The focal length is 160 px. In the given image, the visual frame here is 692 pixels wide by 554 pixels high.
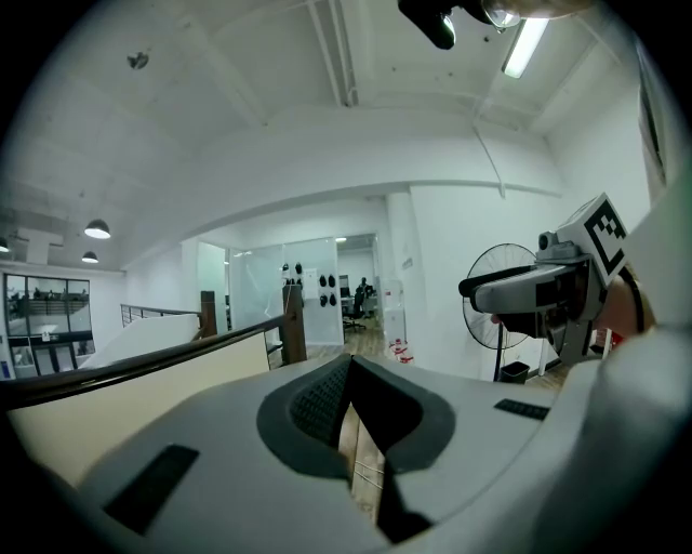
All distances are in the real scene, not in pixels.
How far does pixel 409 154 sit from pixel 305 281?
10.093 feet

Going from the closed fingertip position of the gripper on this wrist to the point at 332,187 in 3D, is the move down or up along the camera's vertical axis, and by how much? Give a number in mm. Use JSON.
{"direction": "up", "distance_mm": 903}

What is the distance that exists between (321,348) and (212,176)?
11.899 ft

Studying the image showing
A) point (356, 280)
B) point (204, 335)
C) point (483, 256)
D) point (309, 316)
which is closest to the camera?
point (483, 256)

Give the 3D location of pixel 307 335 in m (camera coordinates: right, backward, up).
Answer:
(-0.941, -3.554, -1.407)

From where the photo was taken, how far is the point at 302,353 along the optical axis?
1.573m

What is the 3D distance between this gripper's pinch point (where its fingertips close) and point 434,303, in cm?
144.7

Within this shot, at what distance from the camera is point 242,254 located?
12.837ft

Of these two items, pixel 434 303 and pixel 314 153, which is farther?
pixel 314 153

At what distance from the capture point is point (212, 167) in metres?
1.781

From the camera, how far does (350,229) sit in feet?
11.475

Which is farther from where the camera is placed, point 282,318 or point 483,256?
point 282,318

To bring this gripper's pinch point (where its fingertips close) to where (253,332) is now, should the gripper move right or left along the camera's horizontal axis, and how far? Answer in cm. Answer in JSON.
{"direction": "left", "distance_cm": 57.2}

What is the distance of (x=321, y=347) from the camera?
10.767 feet

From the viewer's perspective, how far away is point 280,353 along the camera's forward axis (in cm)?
136.5

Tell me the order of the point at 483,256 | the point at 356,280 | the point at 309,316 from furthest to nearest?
the point at 356,280 → the point at 309,316 → the point at 483,256

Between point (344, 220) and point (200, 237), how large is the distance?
3.107 m

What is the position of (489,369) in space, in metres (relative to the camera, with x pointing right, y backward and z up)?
(1.404, -1.189, -0.948)

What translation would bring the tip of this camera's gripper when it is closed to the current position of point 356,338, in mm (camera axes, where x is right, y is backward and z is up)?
(175, -3625, -1459)

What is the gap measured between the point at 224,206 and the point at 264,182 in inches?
25.50

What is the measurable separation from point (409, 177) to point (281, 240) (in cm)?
323.6

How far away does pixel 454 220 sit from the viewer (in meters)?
1.337

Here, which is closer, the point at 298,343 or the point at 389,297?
the point at 298,343

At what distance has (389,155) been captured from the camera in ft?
4.593

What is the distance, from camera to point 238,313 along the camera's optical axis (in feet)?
11.806

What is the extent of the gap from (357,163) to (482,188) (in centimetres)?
133.4

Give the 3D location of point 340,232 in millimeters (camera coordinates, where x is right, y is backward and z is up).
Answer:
(-189, -3533, 948)
